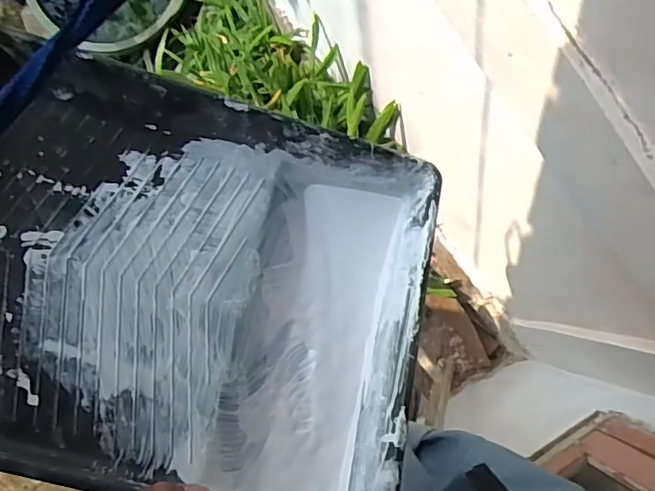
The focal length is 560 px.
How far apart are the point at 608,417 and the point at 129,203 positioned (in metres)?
1.236

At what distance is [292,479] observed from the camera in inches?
15.40

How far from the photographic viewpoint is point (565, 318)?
1421mm

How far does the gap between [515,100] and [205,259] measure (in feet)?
2.384

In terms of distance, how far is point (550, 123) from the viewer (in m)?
0.943

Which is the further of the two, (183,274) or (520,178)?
(520,178)

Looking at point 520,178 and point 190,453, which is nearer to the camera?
point 190,453

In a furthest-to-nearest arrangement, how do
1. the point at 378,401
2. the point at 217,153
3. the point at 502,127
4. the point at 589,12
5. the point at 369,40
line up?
the point at 369,40 → the point at 502,127 → the point at 589,12 → the point at 217,153 → the point at 378,401

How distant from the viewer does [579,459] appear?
47.77 inches

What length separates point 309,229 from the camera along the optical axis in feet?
1.550

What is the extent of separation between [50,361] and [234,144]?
0.687 ft

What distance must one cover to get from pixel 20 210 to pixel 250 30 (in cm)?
156.4

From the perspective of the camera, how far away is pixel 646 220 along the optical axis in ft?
2.935

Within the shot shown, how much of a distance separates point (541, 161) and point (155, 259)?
84.3cm

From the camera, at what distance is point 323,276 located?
0.464m

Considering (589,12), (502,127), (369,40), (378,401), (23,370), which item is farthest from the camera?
(369,40)

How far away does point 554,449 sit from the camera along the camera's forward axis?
1.300 meters

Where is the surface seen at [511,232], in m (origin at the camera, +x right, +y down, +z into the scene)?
(0.427, -0.023, 1.401)

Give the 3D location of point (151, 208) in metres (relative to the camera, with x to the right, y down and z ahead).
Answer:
(-0.129, -0.026, 0.408)

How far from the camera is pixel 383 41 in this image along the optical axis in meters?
1.361

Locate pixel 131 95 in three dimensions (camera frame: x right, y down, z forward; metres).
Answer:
(-0.146, -0.110, 0.419)

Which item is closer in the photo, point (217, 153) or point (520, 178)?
point (217, 153)

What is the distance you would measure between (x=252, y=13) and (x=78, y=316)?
1.631 meters
